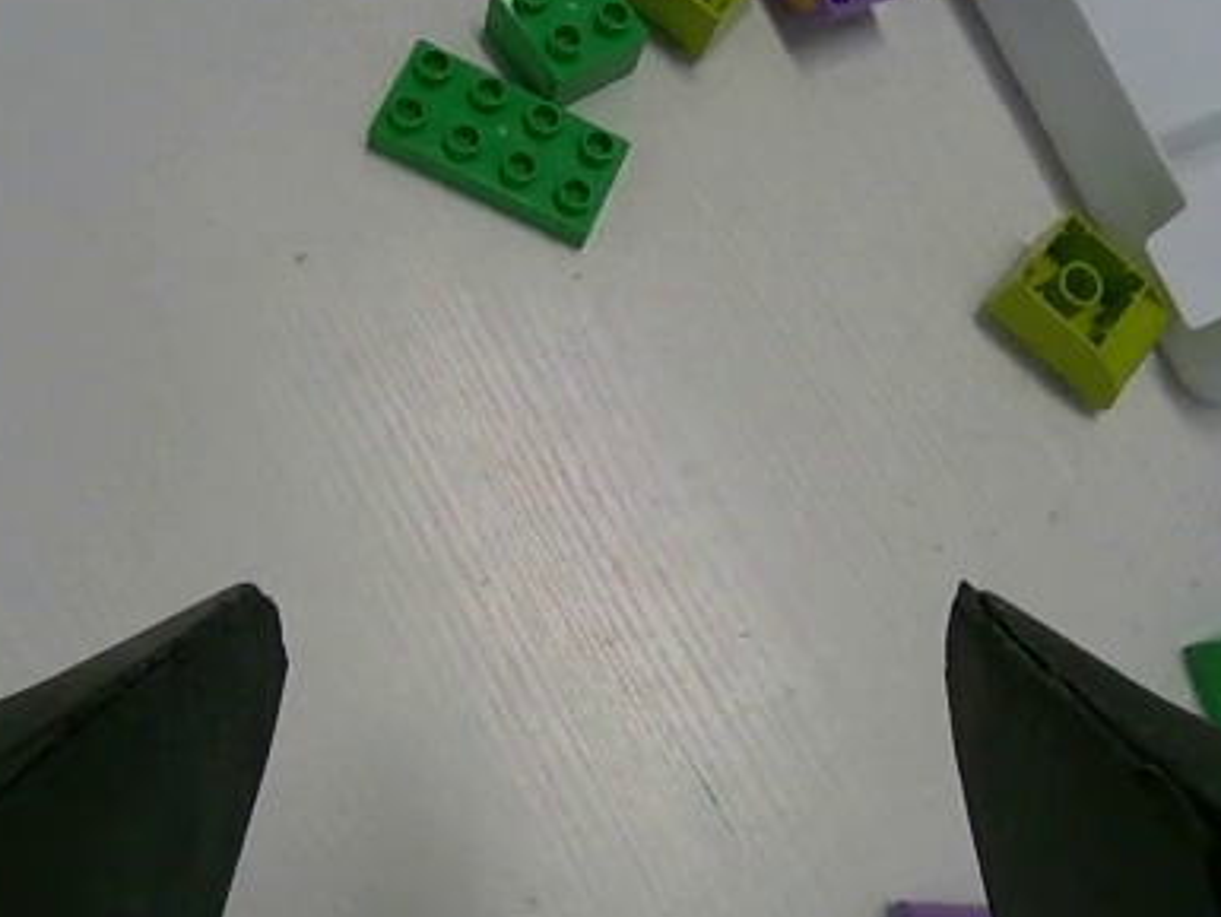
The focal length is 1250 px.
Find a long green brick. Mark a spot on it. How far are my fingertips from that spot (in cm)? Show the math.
Where the fingertips would meet: pixel (610, 617), depth: about 14.9 cm
Long green brick: pixel (496, 144), depth: about 33.1 cm
Forward = object depth - fingertip depth = 33.1 - 14.9 = 18.2 cm
Right of the fingertips: about -3.8 cm
Down from the fingertips: about -10.6 cm
Total distance = sqrt(forward^2 + right^2 + down^2) = sqrt(18.2^2 + (-3.8)^2 + (-10.6)^2) = 21.4 cm
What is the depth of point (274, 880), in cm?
28.2
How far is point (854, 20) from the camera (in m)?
0.380
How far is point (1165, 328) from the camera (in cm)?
37.2
